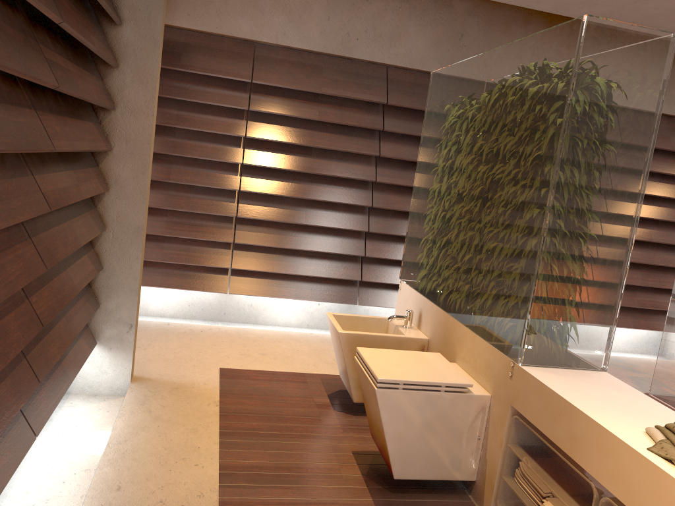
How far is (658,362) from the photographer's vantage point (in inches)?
151

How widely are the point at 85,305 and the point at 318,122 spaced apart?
7.38ft

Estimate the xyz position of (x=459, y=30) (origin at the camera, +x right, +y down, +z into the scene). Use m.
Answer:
(0.91, -1.65, 4.34)

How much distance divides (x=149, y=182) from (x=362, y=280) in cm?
201

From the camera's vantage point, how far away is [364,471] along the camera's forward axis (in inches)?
94.4

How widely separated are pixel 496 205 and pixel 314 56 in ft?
7.81

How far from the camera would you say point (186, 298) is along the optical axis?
4387 mm

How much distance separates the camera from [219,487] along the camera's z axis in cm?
214

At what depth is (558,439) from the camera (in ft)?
5.94

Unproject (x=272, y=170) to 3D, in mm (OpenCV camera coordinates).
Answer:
(-473, -598, 4260)

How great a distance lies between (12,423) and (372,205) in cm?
307

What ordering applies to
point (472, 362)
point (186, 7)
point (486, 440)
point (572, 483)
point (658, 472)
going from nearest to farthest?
point (658, 472) < point (572, 483) < point (486, 440) < point (472, 362) < point (186, 7)

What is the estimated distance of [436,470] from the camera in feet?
7.40

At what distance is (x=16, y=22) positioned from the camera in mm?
1596

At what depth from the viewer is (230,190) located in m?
4.23

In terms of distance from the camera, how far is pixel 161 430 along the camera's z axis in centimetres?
251

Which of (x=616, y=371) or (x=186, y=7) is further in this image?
(x=616, y=371)

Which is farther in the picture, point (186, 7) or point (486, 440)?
point (186, 7)

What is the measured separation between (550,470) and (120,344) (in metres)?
2.05

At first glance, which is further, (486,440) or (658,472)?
(486,440)

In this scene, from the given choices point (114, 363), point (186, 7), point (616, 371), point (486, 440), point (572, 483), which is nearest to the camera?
point (572, 483)

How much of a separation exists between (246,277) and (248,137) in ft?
3.35

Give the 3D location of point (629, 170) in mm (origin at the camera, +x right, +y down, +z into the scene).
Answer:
(1008, -286, 2020)
